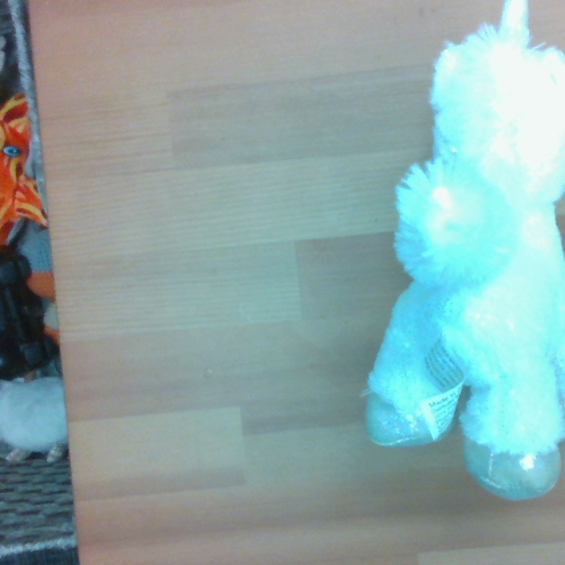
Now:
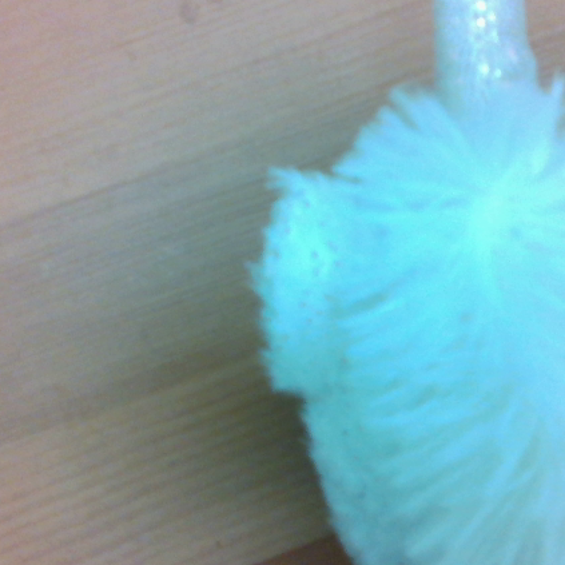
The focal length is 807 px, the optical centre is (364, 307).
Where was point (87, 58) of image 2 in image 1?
[383, 22]
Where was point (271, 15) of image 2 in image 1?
[447, 20]
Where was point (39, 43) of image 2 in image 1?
[369, 14]
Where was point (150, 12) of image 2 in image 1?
[407, 11]
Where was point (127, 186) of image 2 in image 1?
[384, 67]
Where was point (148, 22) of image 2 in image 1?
[406, 14]
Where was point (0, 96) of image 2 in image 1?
[352, 28]
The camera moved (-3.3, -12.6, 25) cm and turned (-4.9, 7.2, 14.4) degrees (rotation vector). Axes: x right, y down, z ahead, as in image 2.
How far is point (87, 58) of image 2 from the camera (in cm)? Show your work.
Same point in image 1: (383, 22)
Lens distortion: small
Corrected for the turn = (383, 22) rotated by (4.9, -7.2, -14.4) degrees = (197, -44)
Shift in x = 197 - 87 = 110 px
Pixels from centre = 197 - 364 = -167 px
Depth = (focal length * move right - pixels from centre * move ahead) / shift = (807 * (-3.3) - (-167) * 25) / 110 = (-2663.1 - (-4175)) / 110 = 1511.9 / 110 = 13.7 cm
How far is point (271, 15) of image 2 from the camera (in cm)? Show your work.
Same point in image 1: (447, 20)
Lens distortion: small
Corrected for the turn = (447, 20) rotated by (4.9, -7.2, -14.4) degrees = (262, -59)
Shift in y = -59 - 15 = -74 px
Pixels from centre = -59 - 307 = -366 px
Depth = (focal length * move down - pixels from centre * move ahead) / shift = (807 * (-12.6) - (-366) * 25) / (-74) = (-10168.2 - (-9150)) / (-74) = -1018.2 / (-74) = 13.8 cm
